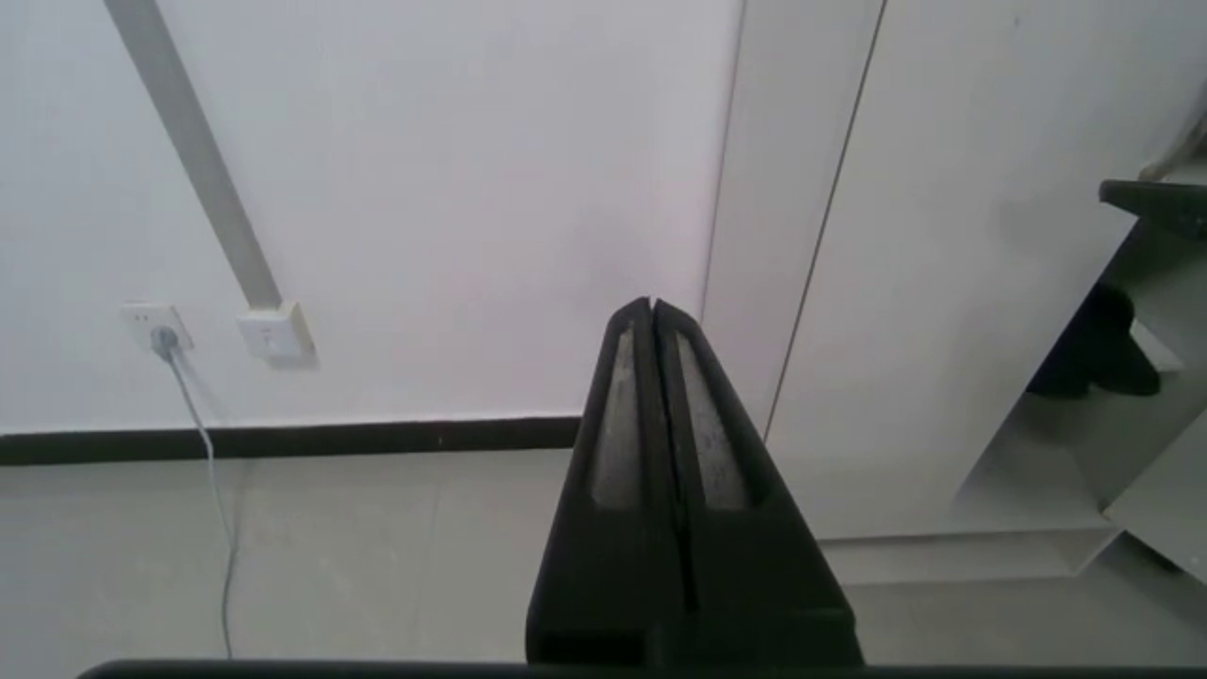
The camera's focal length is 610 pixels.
Operator: width of the white wall socket seen at [274, 331]?
Robot: From the image, the width of the white wall socket seen at [274, 331] is estimated at 5.9 cm.
Operator: please estimate depth for the white wall socket seen at [274, 331]
Robot: In camera coordinates, the white wall socket seen at [274, 331] has a depth of 57.5 cm.
